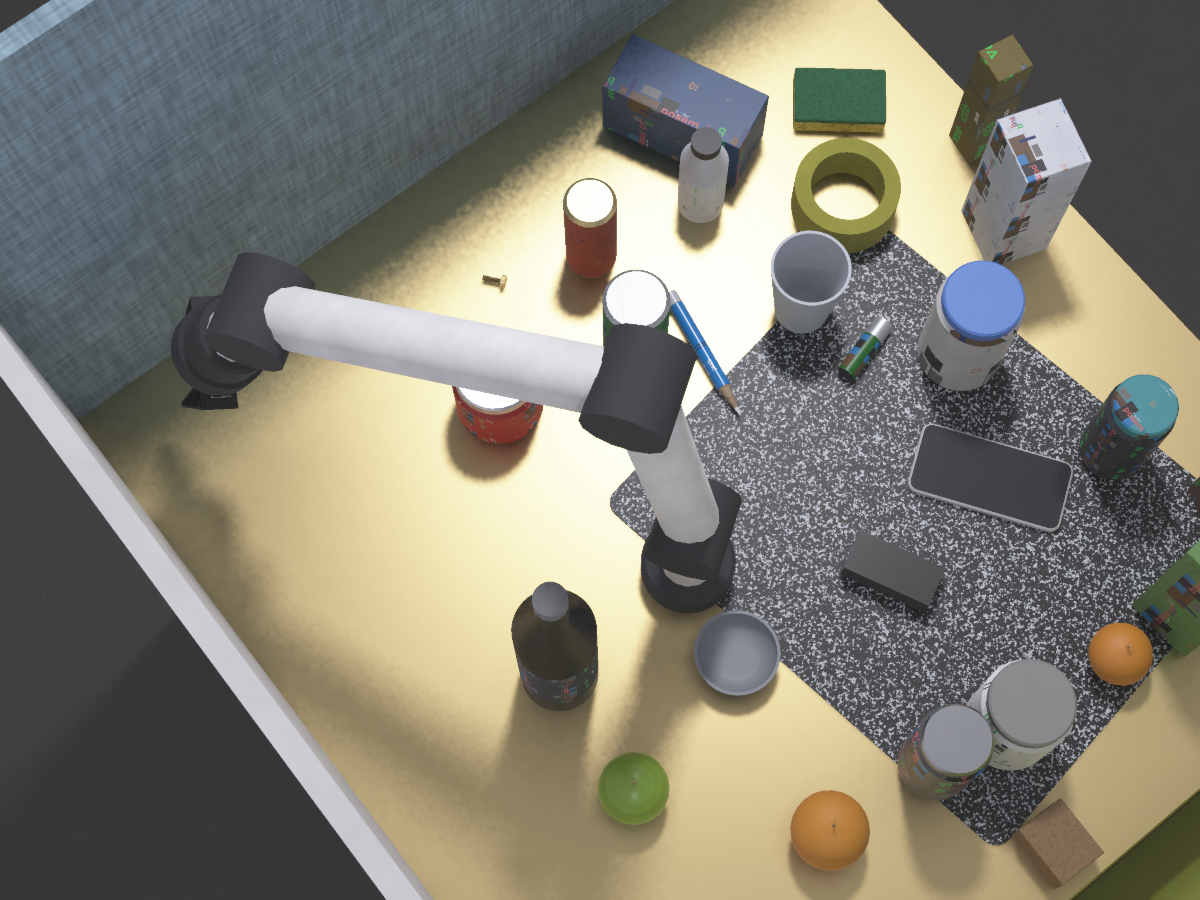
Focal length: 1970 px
The z-distance from the camera to the can at pixel [590, 227] is 1.9 m.
From the viewpoint of this photo, the box at pixel [989, 95] is 1.9 m away.
The bottle at pixel [556, 647] has a depth from the camera of 1.7 m.
The estimated depth of the point at [1161, 88] from the camera is 2.9 m.
The distance between the lens and the jar at pixel [946, 751] is 1.7 m.
